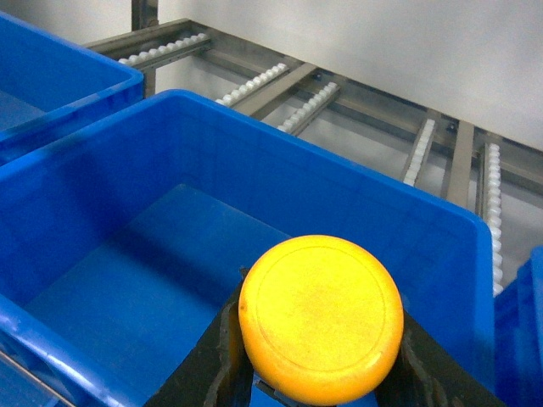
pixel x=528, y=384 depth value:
0.256 m
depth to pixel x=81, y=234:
0.406 m
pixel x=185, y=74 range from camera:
1.167 m
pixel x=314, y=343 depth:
0.069 m
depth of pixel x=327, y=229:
0.461 m
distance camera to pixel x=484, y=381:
0.237 m
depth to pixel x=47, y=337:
0.208 m
